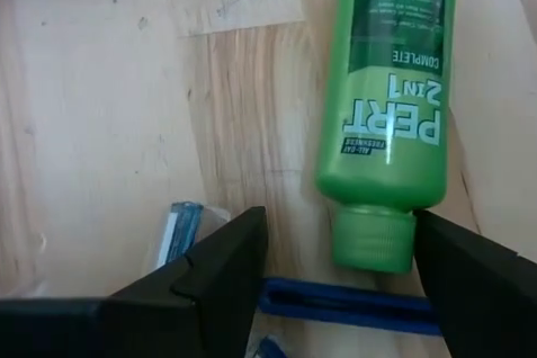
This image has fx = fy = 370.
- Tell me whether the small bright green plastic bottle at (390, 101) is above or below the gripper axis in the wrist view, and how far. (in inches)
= up: 1.4
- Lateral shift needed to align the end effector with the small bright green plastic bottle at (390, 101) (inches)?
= right: 0.5
